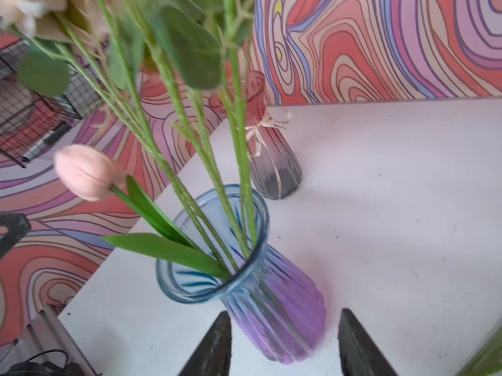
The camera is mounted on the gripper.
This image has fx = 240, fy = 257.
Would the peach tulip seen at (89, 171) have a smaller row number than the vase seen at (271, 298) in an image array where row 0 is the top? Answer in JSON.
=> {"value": "yes"}
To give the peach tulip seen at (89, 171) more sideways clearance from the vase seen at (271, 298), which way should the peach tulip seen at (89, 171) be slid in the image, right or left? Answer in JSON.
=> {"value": "left"}
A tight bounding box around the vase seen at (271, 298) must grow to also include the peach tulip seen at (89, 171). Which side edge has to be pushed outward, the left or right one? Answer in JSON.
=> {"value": "left"}
